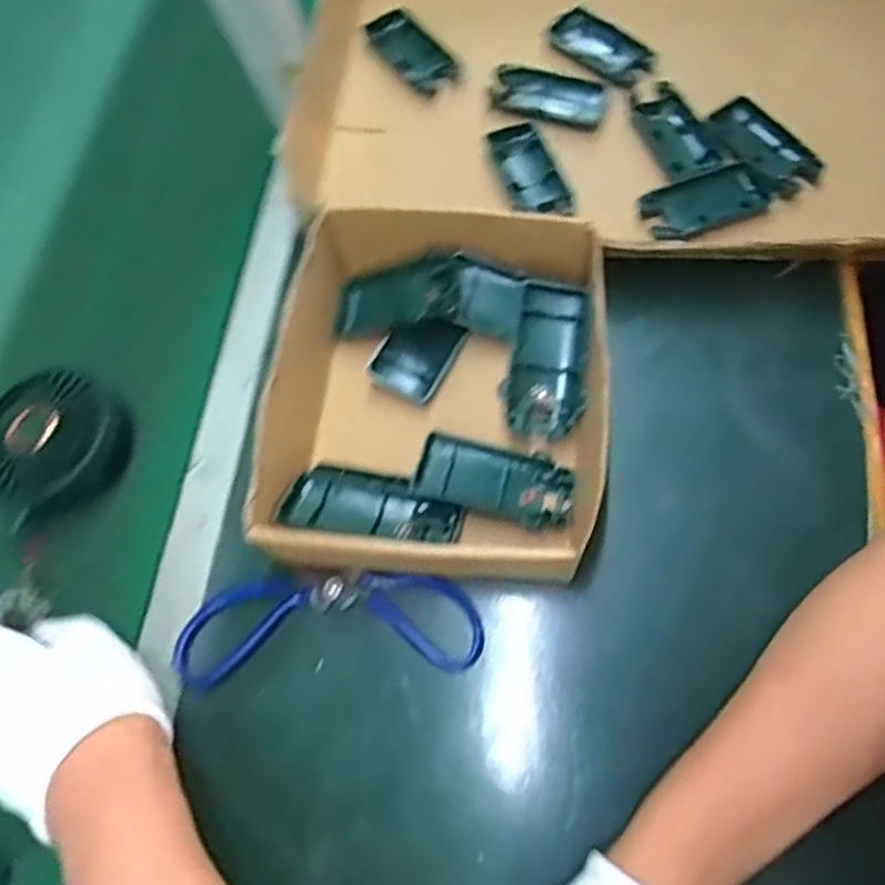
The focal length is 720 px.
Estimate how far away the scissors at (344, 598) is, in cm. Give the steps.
Edge pixels: (175, 642), (482, 618)
Physical span parallel to the image plane ≈ 17.6 cm
Apparent span = √((482 − 175)² + (642 − 618)²) = 308 px
Distance from the camera = focal length × physical span ÷ apparent span = 720 × 17.6 ÷ 308 = 41.1 cm
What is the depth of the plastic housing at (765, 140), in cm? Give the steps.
Edge pixels: (717, 109), (814, 185)
Physical span parallel to the image plane ≈ 9.3 cm
Apparent span = √((814 − 717)² + (185 − 109)²) = 123 px
Distance from the camera = focal length × physical span ÷ apparent span = 720 × 9.3 ÷ 123 = 54.4 cm
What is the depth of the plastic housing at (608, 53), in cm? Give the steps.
Edge pixels: (557, 18), (648, 74)
Physical span parallel to the image plane ≈ 8.8 cm
Apparent span = √((648 − 557)² + (74 − 18)²) = 107 px
Distance from the camera = focal length × physical span ÷ apparent span = 720 × 8.8 ÷ 107 = 59.2 cm
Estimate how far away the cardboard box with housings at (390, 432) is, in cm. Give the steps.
Edge pixels: (427, 210), (427, 574)
Physical span parallel to the image plane ≈ 22.2 cm
Apparent span = 574 − 210 = 364 px
Distance from the camera = focal length × physical span ÷ apparent span = 720 × 22.2 ÷ 364 = 43.9 cm
